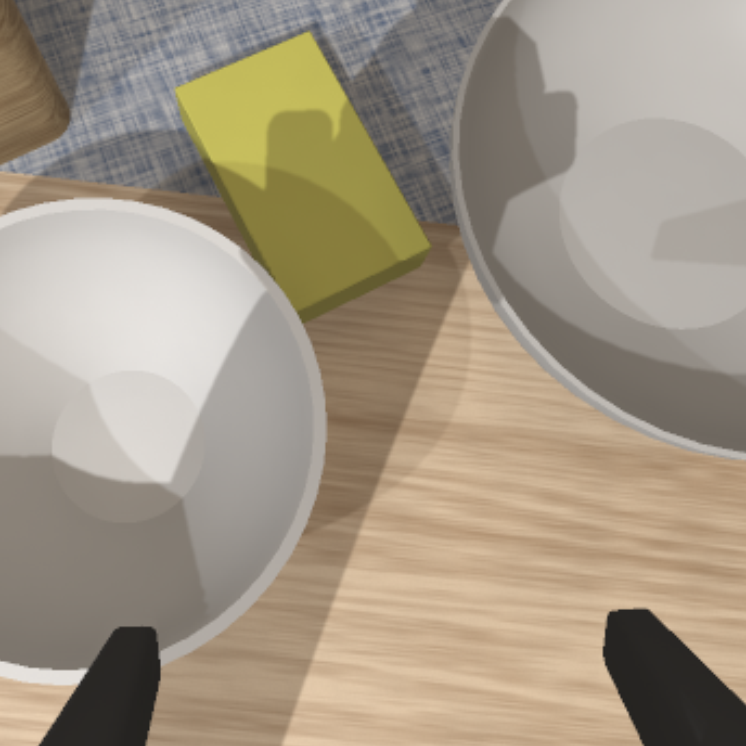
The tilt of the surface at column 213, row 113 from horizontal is 0 degrees.
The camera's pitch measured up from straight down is 13 degrees.
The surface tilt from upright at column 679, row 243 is 90 degrees.
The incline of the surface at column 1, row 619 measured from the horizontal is 69 degrees.
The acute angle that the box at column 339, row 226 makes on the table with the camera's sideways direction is 62 degrees.
